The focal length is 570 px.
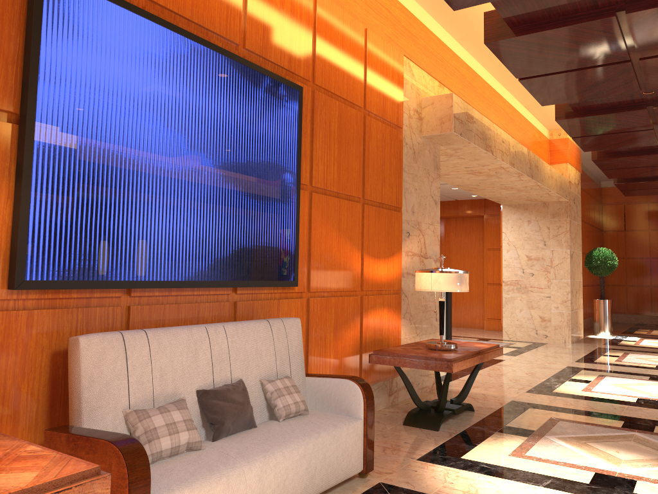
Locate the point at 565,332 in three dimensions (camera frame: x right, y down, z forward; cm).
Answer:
(454, 207, 1093)

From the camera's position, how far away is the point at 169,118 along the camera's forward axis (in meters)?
3.11

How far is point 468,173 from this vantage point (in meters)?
8.38

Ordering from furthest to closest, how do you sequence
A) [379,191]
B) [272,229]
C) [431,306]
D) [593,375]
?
[593,375] → [431,306] → [379,191] → [272,229]

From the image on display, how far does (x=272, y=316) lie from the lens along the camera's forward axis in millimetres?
3879

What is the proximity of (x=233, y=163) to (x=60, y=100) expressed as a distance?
3.78ft

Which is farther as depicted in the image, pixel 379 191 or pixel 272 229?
pixel 379 191

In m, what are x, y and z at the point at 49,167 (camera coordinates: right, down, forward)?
(-1.24, -0.25, 2.53)

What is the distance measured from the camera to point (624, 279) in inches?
653

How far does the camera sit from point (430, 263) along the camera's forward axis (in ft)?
20.6

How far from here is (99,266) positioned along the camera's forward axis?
273cm

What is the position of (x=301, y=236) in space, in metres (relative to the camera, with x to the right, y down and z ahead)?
(-0.21, 0.09, 4.19)

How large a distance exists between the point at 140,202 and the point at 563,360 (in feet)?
24.8

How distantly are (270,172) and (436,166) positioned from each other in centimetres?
314

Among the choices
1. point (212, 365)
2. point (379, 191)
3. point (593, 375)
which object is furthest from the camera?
point (593, 375)

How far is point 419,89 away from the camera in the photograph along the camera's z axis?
20.2 ft

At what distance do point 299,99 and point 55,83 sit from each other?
1.88 meters

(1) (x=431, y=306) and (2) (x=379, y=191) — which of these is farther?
(1) (x=431, y=306)

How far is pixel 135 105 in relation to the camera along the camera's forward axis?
293cm

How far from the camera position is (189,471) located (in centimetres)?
238

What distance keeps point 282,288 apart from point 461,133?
3.16 m

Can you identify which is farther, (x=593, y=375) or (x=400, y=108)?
(x=593, y=375)

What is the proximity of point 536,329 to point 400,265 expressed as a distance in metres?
6.83
